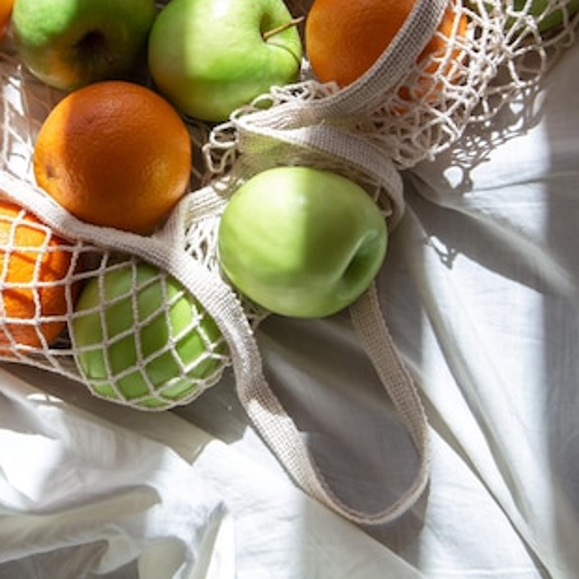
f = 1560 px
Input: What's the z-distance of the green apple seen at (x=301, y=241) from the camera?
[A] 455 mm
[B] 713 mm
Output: B
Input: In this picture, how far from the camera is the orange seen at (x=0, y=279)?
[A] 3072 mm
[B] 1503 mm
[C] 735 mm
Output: C
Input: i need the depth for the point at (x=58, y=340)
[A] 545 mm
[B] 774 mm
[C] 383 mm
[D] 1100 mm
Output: B
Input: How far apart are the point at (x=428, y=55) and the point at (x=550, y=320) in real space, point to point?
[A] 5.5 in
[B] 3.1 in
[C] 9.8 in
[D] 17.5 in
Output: A
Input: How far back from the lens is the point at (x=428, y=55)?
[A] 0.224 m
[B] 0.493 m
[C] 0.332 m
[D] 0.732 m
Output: D
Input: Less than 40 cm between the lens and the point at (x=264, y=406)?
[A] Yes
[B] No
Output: B
